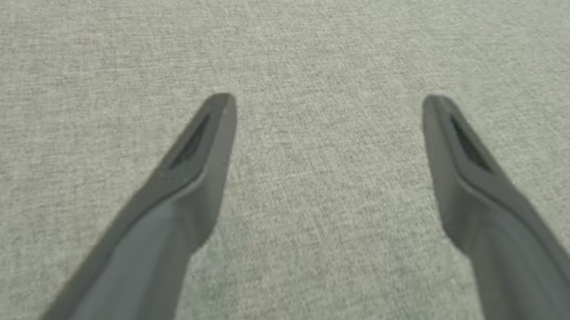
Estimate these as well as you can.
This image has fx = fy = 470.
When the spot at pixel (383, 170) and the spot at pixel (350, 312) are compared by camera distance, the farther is the spot at pixel (383, 170).
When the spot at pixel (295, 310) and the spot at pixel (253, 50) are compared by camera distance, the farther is the spot at pixel (253, 50).
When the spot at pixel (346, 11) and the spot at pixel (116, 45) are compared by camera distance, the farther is the spot at pixel (346, 11).
